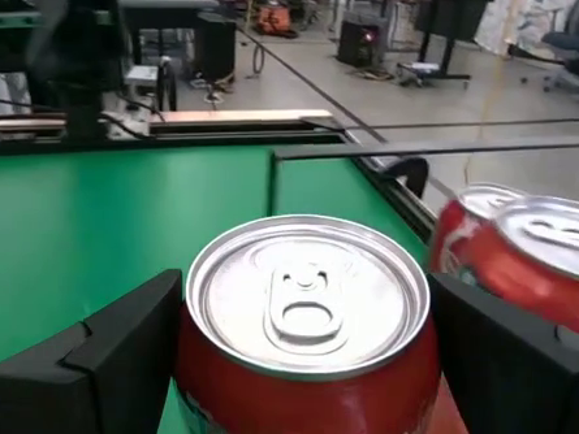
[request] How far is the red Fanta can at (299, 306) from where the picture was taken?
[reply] 0.09 m.
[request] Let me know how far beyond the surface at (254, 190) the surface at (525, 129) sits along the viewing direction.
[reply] 2.87 m.
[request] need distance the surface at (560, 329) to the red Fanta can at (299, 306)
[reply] 0.05 m.
